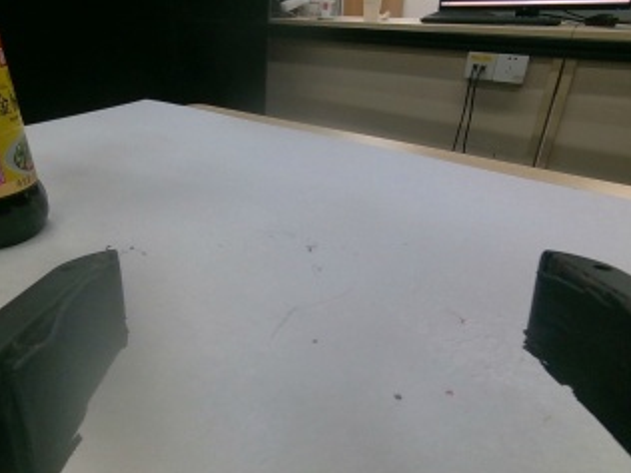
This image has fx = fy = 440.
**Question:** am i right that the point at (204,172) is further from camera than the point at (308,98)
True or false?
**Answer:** false

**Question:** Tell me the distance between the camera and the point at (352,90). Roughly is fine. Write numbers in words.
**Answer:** one hundred sixty centimetres

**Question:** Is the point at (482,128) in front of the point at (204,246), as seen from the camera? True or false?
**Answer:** false

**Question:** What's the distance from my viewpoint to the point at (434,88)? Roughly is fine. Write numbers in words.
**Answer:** one hundred forty-six centimetres

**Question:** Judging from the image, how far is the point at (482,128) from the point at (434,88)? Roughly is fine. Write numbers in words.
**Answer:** twenty centimetres

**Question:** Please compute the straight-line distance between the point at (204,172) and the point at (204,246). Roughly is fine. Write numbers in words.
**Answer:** fourteen centimetres

